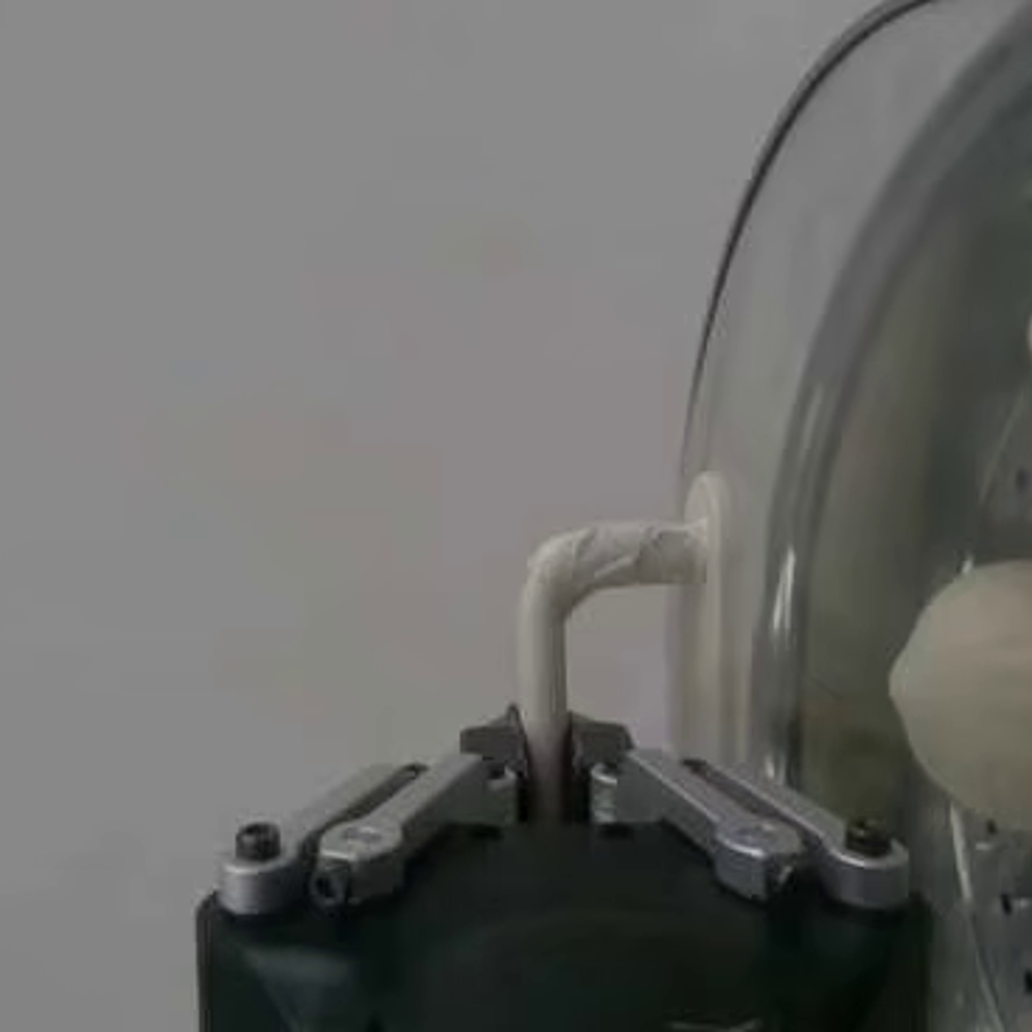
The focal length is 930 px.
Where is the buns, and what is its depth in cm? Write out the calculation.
Pixel: (1016, 694)
Opposite edges: (1015, 562), (1015, 831)
Apparent size = 831 - 562 = 269 px
Physical size ≈ 7.5 cm
Distance = focal length * physical size / apparent size = 930 * 7.5 / 269 = 25.9 cm
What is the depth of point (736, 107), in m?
0.561
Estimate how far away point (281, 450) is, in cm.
52.3
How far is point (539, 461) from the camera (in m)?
0.531
